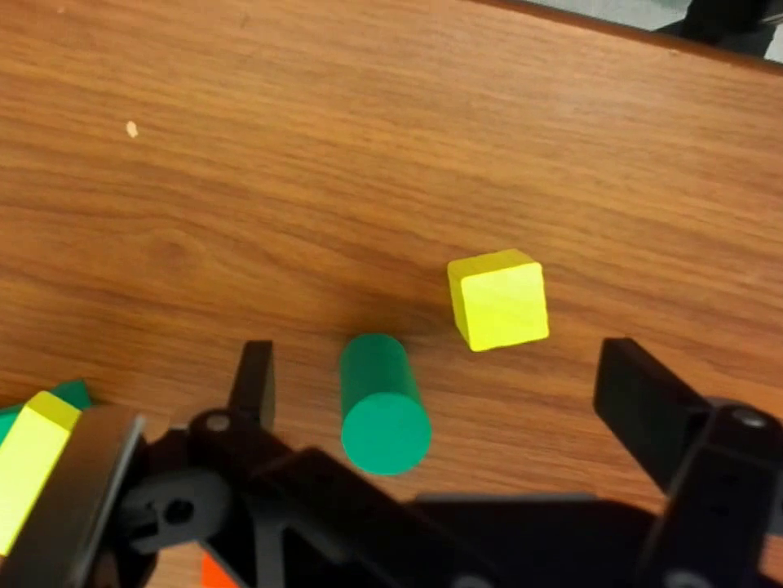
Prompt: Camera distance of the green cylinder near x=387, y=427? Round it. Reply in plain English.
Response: From where the picture was taken, the green cylinder near x=387, y=427 is about 19 centimetres away.

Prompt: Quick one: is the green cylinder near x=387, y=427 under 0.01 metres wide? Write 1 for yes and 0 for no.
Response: 0

